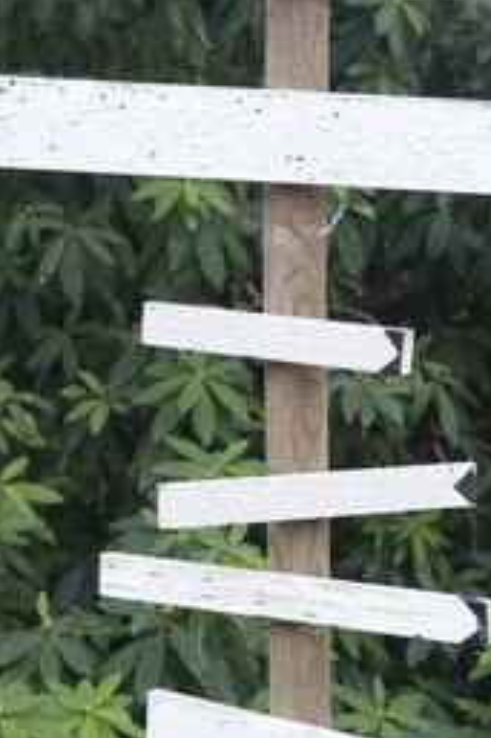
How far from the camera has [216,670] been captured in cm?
400

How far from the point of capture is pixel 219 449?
4.47m

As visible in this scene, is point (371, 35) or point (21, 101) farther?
point (371, 35)

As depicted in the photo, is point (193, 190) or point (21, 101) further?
point (193, 190)

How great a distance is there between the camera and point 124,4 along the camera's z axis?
4.98m

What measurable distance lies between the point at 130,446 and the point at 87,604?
0.42 m

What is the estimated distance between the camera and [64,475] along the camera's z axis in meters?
4.83

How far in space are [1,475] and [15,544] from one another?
16 centimetres

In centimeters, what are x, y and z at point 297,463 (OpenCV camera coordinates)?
(8, 14, 287)

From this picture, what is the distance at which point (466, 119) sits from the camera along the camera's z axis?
8.83ft

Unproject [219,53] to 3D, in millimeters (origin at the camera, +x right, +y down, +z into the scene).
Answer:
(-67, -829, 5146)

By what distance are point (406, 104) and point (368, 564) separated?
6.73 ft

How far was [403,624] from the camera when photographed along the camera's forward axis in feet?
8.86

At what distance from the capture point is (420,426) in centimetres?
519

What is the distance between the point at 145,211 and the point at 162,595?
1996mm

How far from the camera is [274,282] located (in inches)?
112

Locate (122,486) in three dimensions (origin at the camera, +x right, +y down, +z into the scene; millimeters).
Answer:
(-305, 292, 4852)

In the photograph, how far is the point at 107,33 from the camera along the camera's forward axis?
4.95m

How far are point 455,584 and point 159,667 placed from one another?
3.23ft

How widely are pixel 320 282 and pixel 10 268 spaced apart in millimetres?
2144
